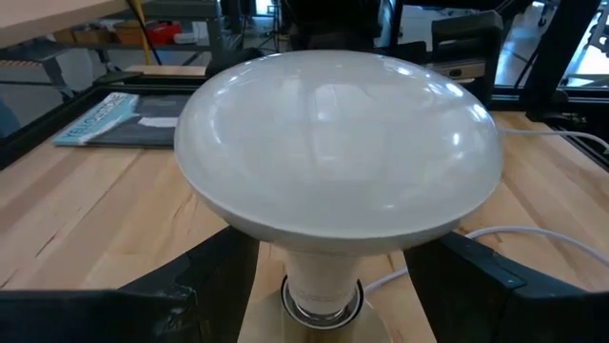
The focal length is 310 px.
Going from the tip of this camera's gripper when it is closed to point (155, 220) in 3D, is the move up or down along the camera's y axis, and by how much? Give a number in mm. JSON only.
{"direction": "down", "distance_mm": 25}

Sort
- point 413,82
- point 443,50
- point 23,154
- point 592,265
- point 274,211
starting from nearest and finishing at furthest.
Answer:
point 274,211
point 413,82
point 443,50
point 592,265
point 23,154

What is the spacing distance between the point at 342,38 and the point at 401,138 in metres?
0.143

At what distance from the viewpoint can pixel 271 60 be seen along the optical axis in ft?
0.327

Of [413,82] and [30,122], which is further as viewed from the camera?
[30,122]

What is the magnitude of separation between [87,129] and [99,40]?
6.944 feet

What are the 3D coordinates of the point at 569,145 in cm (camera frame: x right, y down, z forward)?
(36.2, -4.0, 42.1)

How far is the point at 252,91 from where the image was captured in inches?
3.33

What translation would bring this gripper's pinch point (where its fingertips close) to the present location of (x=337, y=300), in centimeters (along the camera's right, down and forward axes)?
(0.5, 4.2, 3.9)

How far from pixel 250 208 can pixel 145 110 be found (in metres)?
0.474

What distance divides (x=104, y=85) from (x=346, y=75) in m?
0.568

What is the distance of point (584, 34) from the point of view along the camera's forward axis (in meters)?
0.440

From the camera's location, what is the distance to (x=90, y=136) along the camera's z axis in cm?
40.3

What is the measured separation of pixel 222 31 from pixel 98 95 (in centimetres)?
152.6

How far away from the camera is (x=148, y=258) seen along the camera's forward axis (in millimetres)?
258

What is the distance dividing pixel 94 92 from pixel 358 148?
1.876 feet

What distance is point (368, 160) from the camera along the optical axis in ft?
0.225

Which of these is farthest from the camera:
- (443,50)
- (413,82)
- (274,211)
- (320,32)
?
(320,32)

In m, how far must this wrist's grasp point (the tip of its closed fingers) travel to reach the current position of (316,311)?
0.069

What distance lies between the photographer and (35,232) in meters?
0.279

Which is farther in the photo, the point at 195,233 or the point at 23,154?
the point at 23,154

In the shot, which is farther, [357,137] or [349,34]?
[349,34]

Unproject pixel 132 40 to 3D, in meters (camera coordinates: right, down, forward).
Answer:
(-1.125, -0.864, 1.972)

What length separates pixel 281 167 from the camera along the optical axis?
6.8cm

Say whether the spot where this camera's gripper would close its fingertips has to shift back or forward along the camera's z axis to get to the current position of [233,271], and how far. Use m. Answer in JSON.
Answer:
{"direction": "back", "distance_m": 0.032}

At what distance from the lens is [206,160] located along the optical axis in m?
0.070

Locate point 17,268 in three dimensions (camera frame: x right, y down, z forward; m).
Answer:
(-0.235, 0.076, 0.248)
